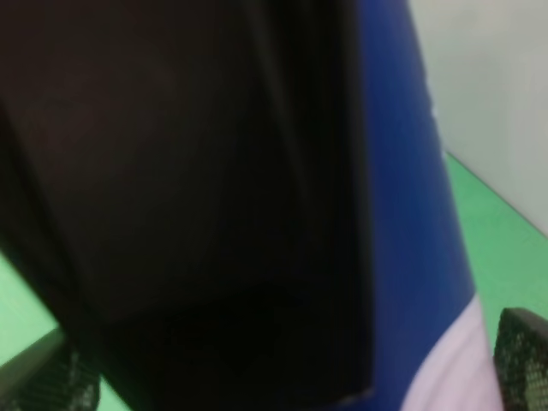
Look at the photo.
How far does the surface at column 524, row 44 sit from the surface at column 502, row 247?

Best guess: 17.5 cm.

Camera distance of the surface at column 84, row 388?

11.1 cm, roughly.

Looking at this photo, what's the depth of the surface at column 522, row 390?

About 10.7 cm.

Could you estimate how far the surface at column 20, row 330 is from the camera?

Somewhere near 31.9 cm.

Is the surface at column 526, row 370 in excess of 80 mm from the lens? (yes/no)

yes

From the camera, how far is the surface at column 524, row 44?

About 39.4 cm from the camera.

